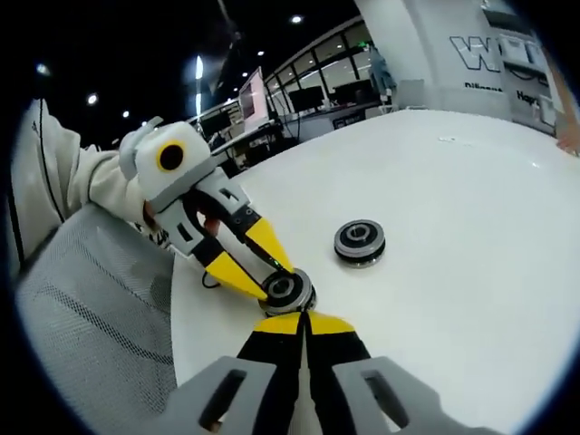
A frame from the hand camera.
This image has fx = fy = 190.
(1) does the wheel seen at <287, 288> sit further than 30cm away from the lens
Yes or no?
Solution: No.
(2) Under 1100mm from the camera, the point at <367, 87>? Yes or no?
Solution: No.
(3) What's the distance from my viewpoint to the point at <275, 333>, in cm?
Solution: 7.7
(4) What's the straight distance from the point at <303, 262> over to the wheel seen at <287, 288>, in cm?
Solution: 4.6
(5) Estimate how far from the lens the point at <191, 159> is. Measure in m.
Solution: 0.129
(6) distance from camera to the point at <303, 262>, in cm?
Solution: 17.2
